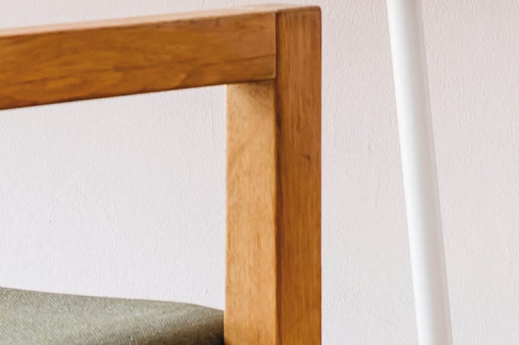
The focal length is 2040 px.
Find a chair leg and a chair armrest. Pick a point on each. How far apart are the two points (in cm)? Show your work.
Chair leg: at (275, 194), depth ≈ 120.7 cm
Chair armrest: at (10, 69), depth ≈ 114.1 cm
Offset in the image plane ≈ 16.6 cm
Depth offset = 120.7 − 114.1 = 6.6 cm
Straight-line distance = √(offset in the image plane² + depth offset²) = √(16.6² + 6.6²) = 17.9 cm
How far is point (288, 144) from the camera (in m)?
1.22
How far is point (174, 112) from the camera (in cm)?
207.6
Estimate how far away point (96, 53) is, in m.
1.17
